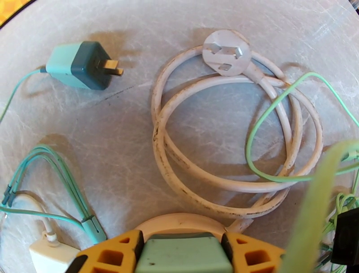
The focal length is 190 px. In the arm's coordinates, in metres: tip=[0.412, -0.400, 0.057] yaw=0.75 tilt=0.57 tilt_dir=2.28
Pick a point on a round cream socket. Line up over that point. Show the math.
Round cream socket: at (179, 221)
Where the gripper would land: (185, 236)
Offset right in the image ≈ -0.003 m
Offset up in the image ≈ -0.002 m
Image right, in the arm's axes = (cos(yaw), sin(yaw)) = (cos(0.75), sin(0.75)) = (0.732, 0.682)
Image up, in the arm's axes = (-sin(yaw), cos(yaw)) = (-0.682, 0.732)
Move = offset right × image right + offset up × image up = -0.003 × (0.732, 0.682) + (-0.002) × (-0.682, 0.732) = (-0.001, -0.004) m
Target = tip + move = (0.412, -0.400) + (-0.001, -0.004) = (0.411, -0.404) m
Distance to move = √((-0.001)² + (-0.004)²) = 0.004 m
Lined up to begin with (within 0.02 m)? 0.004 < 0.02, so yes
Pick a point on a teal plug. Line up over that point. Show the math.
Teal plug: at (67, 64)
Where the gripper would land: (185, 236)
Offset right in the image ≈ -0.080 m
Offset up in the image ≈ 0.103 m
Image right, in the arm's axes = (cos(yaw), sin(yaw)) = (cos(0.75), sin(0.75)) = (0.732, 0.682)
Image up, in the arm's axes = (-sin(yaw), cos(yaw)) = (-0.682, 0.732)
Move = offset right × image right + offset up × image up = -0.080 × (0.732, 0.682) + 0.103 × (-0.682, 0.732) = (-0.129, 0.021) m
Target = tip + move = (0.412, -0.400) + (-0.129, 0.021) = (0.283, -0.379) m
Distance to move = √((-0.129)² + 0.021²) = 0.131 m
Lined up to begin with (within 0.02 m)? 0.131 ≥ 0.02, so no
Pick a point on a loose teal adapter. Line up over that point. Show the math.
Loose teal adapter: at (83, 64)
Where the gripper would land: (185, 236)
Offset right in the image ≈ -0.067 m
Offset up in the image ≈ 0.100 m
Image right, in the arm's axes = (cos(yaw), sin(yaw)) = (cos(0.75), sin(0.75)) = (0.732, 0.682)
Image up, in the arm's axes = (-sin(yaw), cos(yaw)) = (-0.682, 0.732)
Move = offset right × image right + offset up × image up = -0.067 × (0.732, 0.682) + 0.100 × (-0.682, 0.732) = (-0.117, 0.028) m
Target = tip + move = (0.412, -0.400) + (-0.117, 0.028) = (0.295, -0.372) m
Distance to move = √((-0.117)² + 0.028²) = 0.120 m
Lined up to begin with (within 0.02 m)? 0.120 ≥ 0.02, so no
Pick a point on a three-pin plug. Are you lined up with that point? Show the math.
Three-pin plug: at (222, 54)
Where the gripper would land: (185, 236)
Offset right in the image ≈ 0.026 m
Offset up in the image ≈ 0.110 m
Image right, in the arm's axes = (cos(yaw), sin(yaw)) = (cos(0.75), sin(0.75)) = (0.732, 0.682)
Image up, in the arm's axes = (-sin(yaw), cos(yaw)) = (-0.682, 0.732)
Move = offset right × image right + offset up × image up = 0.026 × (0.732, 0.682) + 0.110 × (-0.682, 0.732) = (-0.056, 0.098) m
Target = tip + move = (0.412, -0.400) + (-0.056, 0.098) = (0.356, -0.302) m
Distance to move = √((-0.056)² + 0.098²) = 0.113 m
Lined up (within 0.02 m)? 0.113 ≥ 0.02, so no
